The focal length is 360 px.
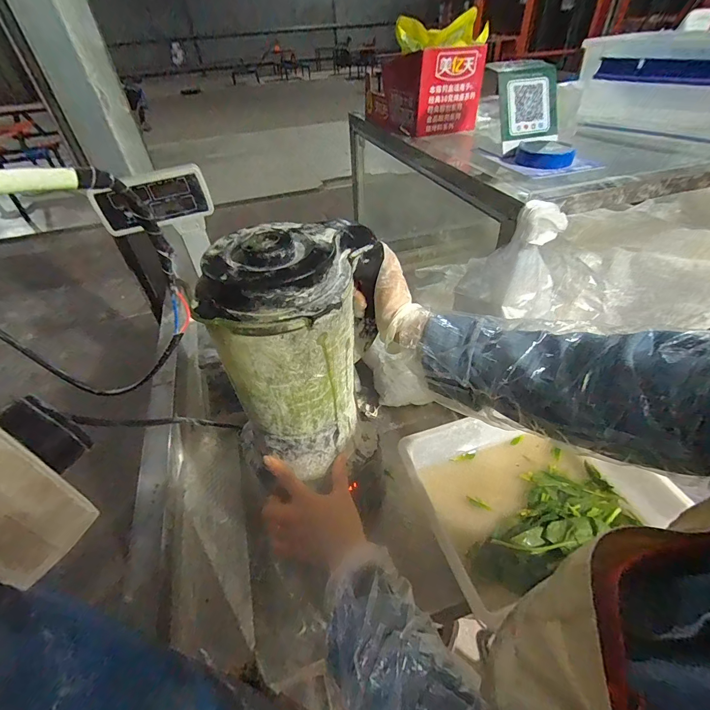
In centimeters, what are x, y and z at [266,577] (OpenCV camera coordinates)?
(-13.6, 34.3, 55.7)

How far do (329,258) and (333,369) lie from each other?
0.111m

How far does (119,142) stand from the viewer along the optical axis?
91.2 cm

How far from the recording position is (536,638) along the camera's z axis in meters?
0.243

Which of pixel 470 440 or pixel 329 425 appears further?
pixel 470 440

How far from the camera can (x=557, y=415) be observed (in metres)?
0.291

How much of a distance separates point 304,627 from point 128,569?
0.851 feet

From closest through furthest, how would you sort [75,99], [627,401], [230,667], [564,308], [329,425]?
[627,401] → [329,425] → [230,667] → [564,308] → [75,99]

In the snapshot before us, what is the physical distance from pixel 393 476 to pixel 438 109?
685 mm

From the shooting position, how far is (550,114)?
54.7 centimetres

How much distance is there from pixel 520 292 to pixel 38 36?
3.604ft

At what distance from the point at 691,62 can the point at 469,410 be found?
0.570 meters

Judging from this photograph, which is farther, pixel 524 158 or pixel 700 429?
pixel 524 158

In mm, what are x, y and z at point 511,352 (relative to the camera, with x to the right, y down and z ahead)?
(142, -2, 329)

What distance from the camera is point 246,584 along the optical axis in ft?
1.806

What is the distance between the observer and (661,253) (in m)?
0.918

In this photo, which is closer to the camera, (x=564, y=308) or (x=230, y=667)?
(x=230, y=667)

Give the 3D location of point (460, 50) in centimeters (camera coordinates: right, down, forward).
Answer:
(17.8, -51.5, 61.0)

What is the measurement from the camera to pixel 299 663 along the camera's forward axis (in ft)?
1.567

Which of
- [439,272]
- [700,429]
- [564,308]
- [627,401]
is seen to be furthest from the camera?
[439,272]

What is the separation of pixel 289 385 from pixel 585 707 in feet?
0.933

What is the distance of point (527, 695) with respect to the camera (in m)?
0.232

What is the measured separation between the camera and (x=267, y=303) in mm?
293
